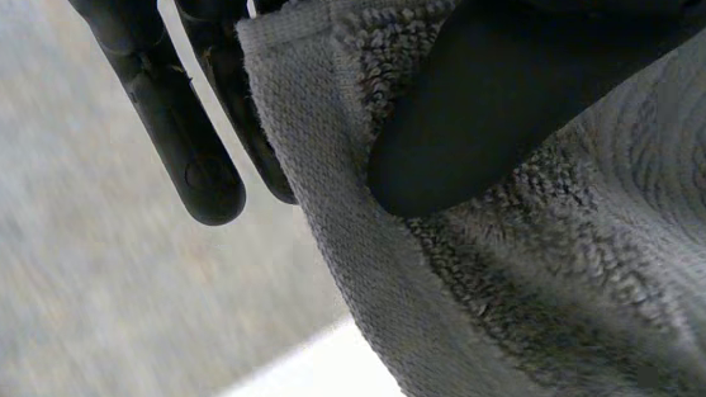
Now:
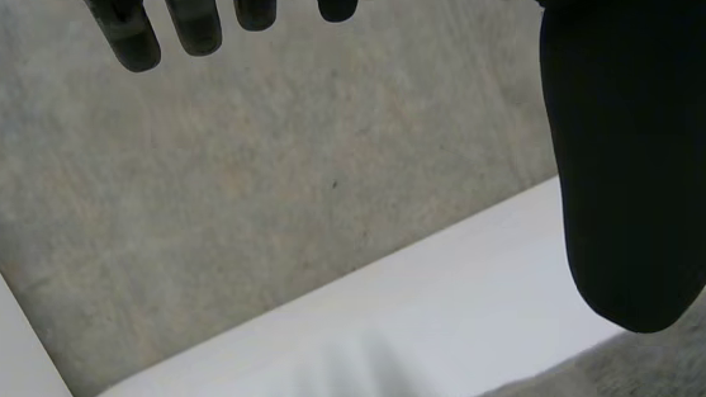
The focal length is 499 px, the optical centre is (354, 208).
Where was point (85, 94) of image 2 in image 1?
[44, 196]
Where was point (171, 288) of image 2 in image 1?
[144, 374]
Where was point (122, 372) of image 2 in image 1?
out of view
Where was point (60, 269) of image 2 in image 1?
[27, 370]
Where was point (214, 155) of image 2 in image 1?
[178, 243]
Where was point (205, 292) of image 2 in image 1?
[178, 374]
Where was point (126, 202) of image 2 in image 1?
[92, 297]
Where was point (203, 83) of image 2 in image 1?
[162, 176]
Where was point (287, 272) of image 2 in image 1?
[255, 345]
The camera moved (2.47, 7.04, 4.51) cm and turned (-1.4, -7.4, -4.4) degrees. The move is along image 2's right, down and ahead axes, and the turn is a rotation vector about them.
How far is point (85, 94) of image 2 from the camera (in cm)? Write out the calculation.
In image 1: (44, 196)
Lens distortion: small
With the camera's turn undone = (44, 196) rotated by (1.4, 7.4, 4.4) degrees = (129, 165)
Disparity in y = 165 - 94 = 71 px
Pixels from centre = 165 - 208 = -43 px
Depth = (focal length * move down - pixels from centre * move ahead) / disparity = (499 * 7.04 - (-43) * 4.51) / 71 = (3512.96 - (-193.93)) / 71 = 3706.89 / 71 = 52.2 cm
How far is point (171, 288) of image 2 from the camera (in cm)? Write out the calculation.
In image 1: (144, 374)
Lens distortion: small
With the camera's turn undone = (144, 374) rotated by (1.4, 7.4, 4.4) degrees = (207, 340)
Disparity in y = 340 - 288 = 52 px
Pixels from centre = 340 - 208 = 132 px
Depth = (focal length * move down - pixels from centre * move ahead) / disparity = (499 * 7.04 - 132 * 4.51) / 52 = (3512.96 - 595.32) / 52 = 2917.64 / 52 = 56.1 cm
